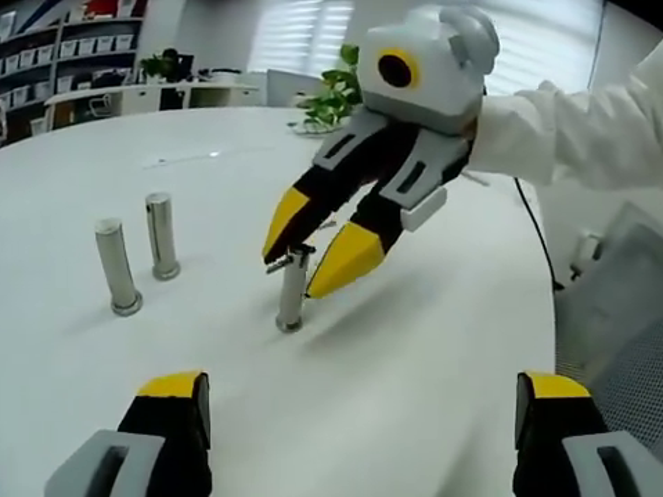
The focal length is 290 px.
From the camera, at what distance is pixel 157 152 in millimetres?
450

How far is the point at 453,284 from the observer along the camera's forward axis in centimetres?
28.4

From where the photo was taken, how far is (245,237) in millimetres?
282

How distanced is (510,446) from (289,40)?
3.985 m

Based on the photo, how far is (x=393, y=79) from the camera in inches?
5.89

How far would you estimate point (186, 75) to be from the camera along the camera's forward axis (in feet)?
9.156

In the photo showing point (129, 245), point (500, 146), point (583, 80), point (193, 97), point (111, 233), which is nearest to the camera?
point (111, 233)

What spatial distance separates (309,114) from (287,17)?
342.7cm

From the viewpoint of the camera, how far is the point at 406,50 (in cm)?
12.9

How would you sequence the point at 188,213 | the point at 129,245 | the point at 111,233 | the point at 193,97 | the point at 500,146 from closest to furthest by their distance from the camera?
1. the point at 111,233
2. the point at 500,146
3. the point at 129,245
4. the point at 188,213
5. the point at 193,97

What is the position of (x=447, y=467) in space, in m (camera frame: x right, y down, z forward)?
(0.062, 0.124, 0.122)

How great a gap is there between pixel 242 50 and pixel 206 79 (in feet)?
3.316

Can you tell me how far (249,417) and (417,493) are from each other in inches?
3.87

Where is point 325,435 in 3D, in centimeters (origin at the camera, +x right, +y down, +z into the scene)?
(-0.5, 10.0, 13.5)

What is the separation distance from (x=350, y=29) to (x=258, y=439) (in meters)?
3.363

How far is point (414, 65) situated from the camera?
13.2cm

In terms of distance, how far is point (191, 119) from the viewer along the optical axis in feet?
2.463

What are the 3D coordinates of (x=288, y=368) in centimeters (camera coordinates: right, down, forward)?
(-2.7, 7.4, 16.8)

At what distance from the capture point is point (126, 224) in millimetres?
252

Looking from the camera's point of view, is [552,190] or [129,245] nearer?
[129,245]

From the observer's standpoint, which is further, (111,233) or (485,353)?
(485,353)

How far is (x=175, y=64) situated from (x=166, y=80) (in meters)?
0.251

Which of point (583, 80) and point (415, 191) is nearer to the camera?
point (415, 191)
